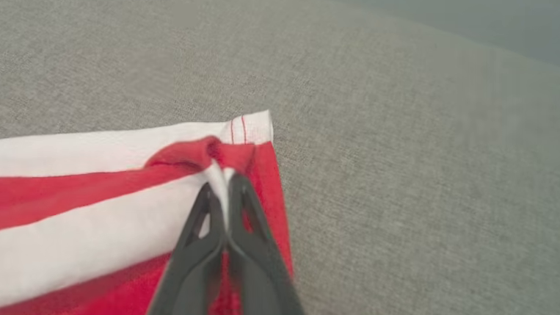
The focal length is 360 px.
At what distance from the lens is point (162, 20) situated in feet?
0.74

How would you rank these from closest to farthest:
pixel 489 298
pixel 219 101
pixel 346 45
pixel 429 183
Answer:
pixel 489 298 < pixel 429 183 < pixel 219 101 < pixel 346 45

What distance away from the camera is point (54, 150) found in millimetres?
155

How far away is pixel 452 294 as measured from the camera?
141 mm

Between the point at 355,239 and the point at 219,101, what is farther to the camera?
the point at 219,101

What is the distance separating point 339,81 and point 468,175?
75 millimetres

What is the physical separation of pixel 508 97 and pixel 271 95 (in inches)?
4.66

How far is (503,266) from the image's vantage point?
0.487ft

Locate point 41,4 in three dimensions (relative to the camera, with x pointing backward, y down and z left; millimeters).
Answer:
(-236, -112, 172)

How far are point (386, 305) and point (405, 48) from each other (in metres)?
0.14

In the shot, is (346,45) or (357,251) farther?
(346,45)

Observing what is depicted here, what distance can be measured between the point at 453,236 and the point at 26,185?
0.18 m

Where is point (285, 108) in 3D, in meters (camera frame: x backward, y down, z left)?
(-0.187, -0.025, -0.002)

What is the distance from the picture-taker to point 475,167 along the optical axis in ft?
0.57

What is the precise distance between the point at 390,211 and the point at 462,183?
0.04m

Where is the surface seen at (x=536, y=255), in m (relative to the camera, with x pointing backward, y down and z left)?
(-0.152, 0.037, -0.096)

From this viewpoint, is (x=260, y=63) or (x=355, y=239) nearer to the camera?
(x=355, y=239)

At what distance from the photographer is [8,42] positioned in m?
0.21

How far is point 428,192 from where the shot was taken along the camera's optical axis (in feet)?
0.54

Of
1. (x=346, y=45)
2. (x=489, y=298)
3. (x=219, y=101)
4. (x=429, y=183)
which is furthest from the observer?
(x=346, y=45)

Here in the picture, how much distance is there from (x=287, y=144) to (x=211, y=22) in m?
0.11

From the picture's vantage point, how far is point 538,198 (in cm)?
16.6

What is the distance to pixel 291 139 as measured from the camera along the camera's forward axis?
17.6 cm
